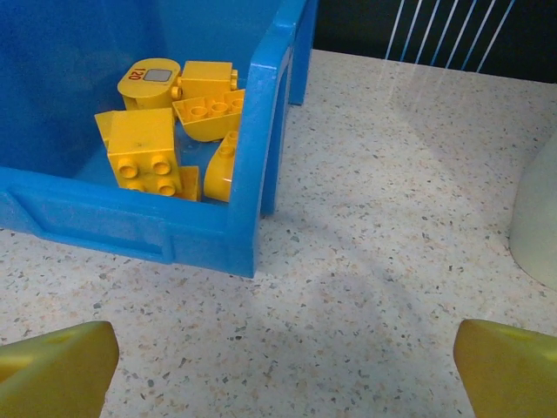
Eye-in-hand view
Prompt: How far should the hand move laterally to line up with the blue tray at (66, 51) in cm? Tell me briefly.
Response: From here, 14.0 centimetres left.

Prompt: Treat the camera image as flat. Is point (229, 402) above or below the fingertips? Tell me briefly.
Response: In the camera image, point (229, 402) is below the fingertips.

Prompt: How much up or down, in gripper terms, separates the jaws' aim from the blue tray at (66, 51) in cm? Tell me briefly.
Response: Estimate: 6.9 centimetres up.

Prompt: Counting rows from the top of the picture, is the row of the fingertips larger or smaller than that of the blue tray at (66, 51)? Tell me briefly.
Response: The row number is larger for the fingertips.

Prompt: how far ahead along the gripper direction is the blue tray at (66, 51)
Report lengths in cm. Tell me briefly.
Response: 17.3 centimetres along the approach axis.

